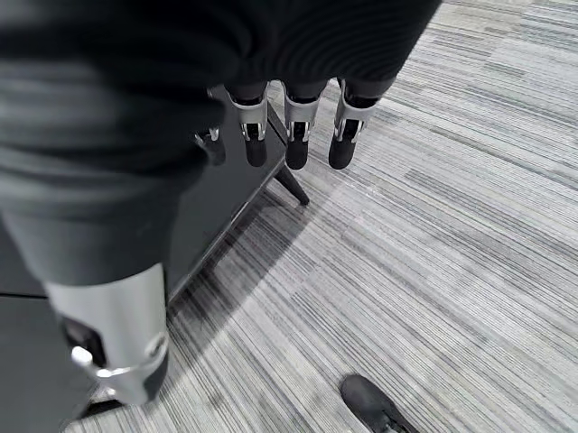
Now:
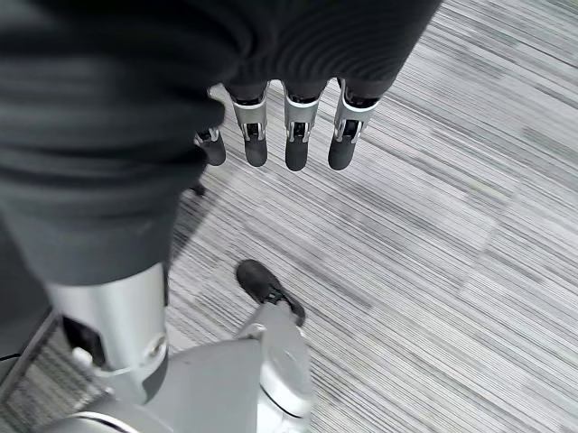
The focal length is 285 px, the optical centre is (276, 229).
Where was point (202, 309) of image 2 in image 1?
[296, 308]
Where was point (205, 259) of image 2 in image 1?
[303, 263]
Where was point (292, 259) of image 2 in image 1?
[389, 273]
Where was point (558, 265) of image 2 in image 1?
out of view
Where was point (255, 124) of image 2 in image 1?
on the gripper
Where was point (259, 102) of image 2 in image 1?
on the gripper
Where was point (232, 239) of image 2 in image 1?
[329, 247]
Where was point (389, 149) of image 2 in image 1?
[518, 162]
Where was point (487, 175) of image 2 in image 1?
out of view
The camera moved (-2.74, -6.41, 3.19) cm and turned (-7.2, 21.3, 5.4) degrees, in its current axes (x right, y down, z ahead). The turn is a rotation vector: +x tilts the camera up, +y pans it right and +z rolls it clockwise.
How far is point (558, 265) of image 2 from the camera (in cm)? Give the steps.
Same point in image 1: out of view, so can't triangulate
Depth by eye ~ 58.0 cm
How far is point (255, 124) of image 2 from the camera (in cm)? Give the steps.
Same point in image 1: it moves with the camera, so can't triangulate
Depth by eye ~ 16.8 cm
